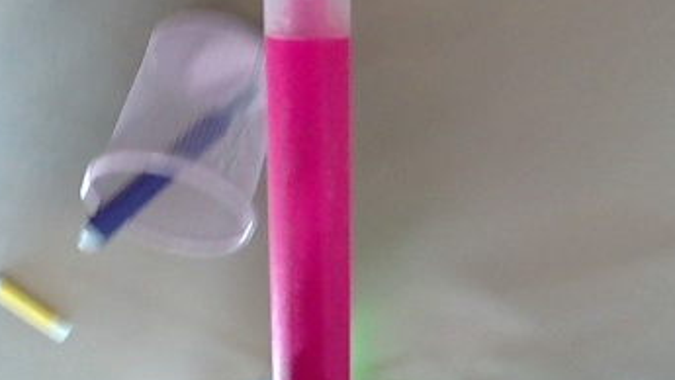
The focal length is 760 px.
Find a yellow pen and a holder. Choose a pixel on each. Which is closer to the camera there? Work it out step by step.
Yellow pen: pixel (30, 304), depth ≈ 82.5 cm
Holder: pixel (216, 69), depth ≈ 39.8 cm
Depths: 39.8 < 82.5
Answer: holder
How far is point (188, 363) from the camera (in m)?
0.926
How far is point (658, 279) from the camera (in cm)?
56.7
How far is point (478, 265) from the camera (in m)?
0.595
